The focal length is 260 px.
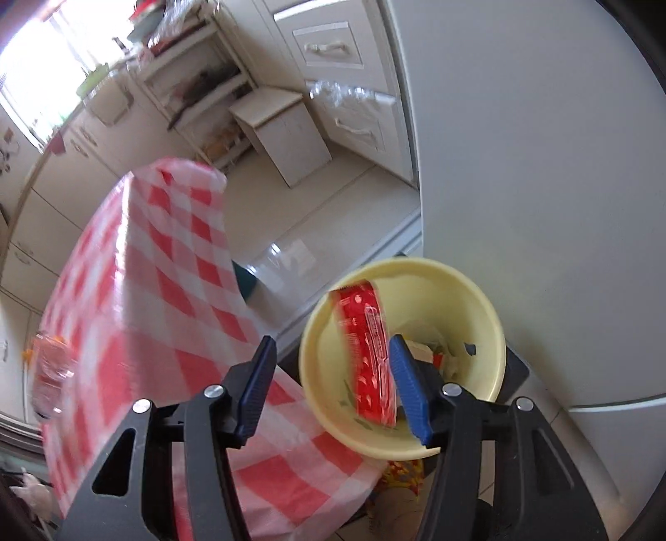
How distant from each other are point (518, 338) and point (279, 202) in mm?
703

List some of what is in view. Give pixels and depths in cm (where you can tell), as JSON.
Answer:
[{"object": "white fridge", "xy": [541, 166]}, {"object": "yellow bin", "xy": [491, 316], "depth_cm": 22.4}, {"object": "small white stool", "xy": [283, 133], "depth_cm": 61.9}, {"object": "red wrapper", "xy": [369, 354]}]

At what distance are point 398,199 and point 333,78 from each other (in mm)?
340

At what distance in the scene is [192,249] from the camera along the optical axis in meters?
0.376

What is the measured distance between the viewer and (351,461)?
212 mm

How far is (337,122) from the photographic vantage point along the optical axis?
565 mm

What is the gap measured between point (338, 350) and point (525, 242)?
0.246 meters

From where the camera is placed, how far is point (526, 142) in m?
0.118

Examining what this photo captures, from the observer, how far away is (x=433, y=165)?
0.228 meters

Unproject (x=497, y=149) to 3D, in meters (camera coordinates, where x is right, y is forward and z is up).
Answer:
(0.124, 0.147, 0.098)

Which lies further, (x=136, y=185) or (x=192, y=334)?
(x=136, y=185)

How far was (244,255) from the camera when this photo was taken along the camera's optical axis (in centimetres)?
69.8

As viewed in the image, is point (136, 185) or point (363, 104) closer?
point (136, 185)

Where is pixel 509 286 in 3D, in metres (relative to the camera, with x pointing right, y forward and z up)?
(0.209, 0.253, -0.009)

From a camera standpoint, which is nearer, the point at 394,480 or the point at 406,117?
the point at 394,480

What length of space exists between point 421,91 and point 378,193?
0.490 meters

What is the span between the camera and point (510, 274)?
23.9 cm

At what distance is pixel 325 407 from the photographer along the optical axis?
243 mm
